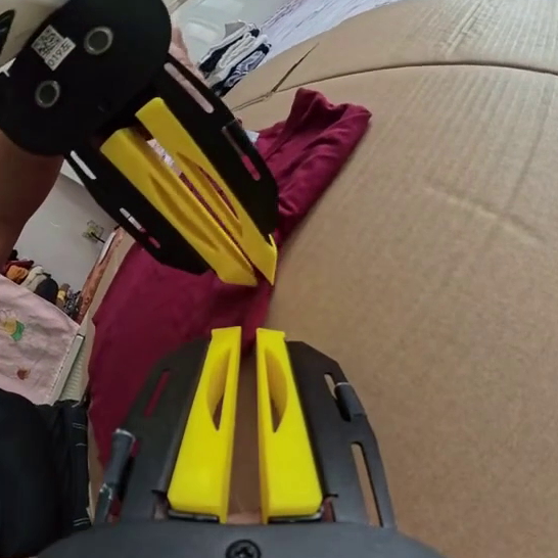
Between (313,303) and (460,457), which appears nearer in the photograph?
(460,457)

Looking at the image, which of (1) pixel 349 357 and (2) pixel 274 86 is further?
(2) pixel 274 86

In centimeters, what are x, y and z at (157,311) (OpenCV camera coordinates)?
(-50.9, 12.2, 111.8)

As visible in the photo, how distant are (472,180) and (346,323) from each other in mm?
379

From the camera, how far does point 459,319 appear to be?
0.389m

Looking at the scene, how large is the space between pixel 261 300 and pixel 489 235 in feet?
1.651

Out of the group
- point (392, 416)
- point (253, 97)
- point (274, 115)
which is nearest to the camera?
point (392, 416)

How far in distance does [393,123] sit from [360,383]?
26.78 inches

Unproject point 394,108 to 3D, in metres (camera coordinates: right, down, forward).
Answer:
(0.338, -0.500, 0.733)

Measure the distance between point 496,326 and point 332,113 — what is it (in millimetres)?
789

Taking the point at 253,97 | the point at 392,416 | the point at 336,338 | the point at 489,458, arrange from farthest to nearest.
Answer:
the point at 253,97
the point at 336,338
the point at 392,416
the point at 489,458

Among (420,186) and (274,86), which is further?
(274,86)

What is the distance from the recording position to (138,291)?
1.419 metres

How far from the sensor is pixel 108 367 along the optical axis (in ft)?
4.354

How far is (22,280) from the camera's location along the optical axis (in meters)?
3.800

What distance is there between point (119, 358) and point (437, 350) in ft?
4.579

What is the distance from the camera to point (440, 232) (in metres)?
0.482

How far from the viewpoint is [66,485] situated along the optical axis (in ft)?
3.294

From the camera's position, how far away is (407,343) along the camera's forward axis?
0.428 m

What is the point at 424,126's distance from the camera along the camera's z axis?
628 mm

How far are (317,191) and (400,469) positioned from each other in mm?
670

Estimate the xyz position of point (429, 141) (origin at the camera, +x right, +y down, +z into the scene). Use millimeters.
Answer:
(352, -332, 595)

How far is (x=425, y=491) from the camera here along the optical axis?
0.288 meters
